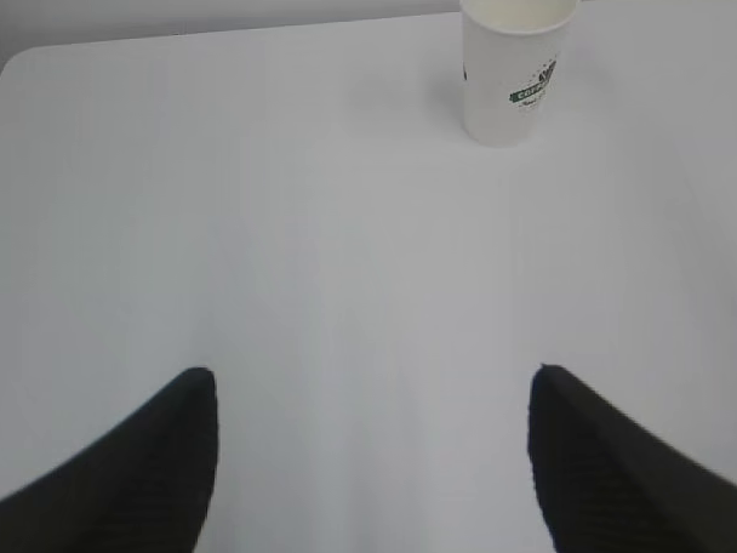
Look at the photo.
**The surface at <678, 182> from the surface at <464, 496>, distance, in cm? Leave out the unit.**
30.3

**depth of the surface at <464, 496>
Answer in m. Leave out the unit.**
0.341

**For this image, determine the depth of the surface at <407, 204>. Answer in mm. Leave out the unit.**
470

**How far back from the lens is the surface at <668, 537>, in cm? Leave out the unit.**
7.2

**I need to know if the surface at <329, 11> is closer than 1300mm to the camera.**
yes

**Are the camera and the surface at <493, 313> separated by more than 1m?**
no

